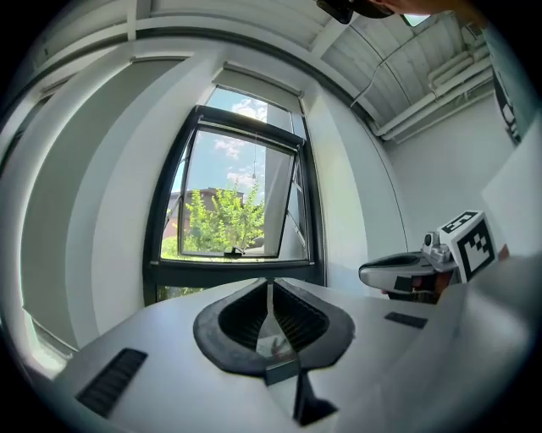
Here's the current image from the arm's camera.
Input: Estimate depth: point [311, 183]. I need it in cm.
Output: Roughly 73.0cm.
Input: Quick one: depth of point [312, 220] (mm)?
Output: Roughly 681mm.
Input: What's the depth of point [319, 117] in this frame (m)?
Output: Roughly 0.725m.
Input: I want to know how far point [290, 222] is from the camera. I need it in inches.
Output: Roughly 33.5in.
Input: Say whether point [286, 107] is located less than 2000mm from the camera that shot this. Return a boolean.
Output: True
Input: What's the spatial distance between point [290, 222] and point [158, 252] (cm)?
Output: Roughly 72.1cm.
